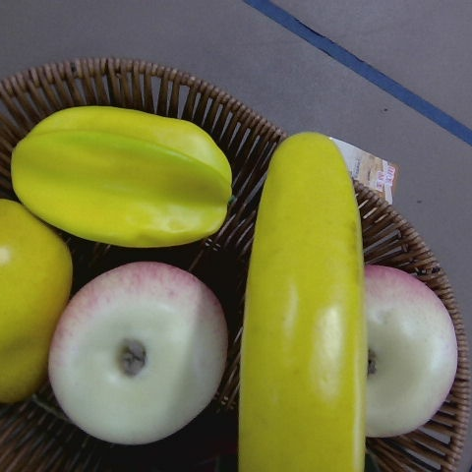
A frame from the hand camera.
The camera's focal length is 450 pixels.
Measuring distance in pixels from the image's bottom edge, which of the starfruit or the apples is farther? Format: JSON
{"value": "the starfruit"}
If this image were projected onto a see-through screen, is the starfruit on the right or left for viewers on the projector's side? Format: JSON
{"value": "left"}
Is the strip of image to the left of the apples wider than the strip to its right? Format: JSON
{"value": "no"}
